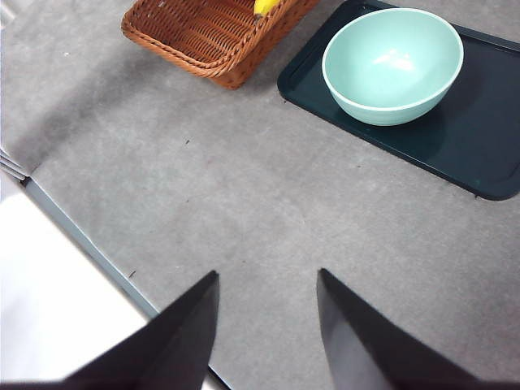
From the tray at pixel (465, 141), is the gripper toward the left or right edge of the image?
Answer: Left
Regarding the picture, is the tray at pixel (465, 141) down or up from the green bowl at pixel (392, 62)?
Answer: Down
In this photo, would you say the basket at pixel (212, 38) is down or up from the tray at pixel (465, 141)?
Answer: Up
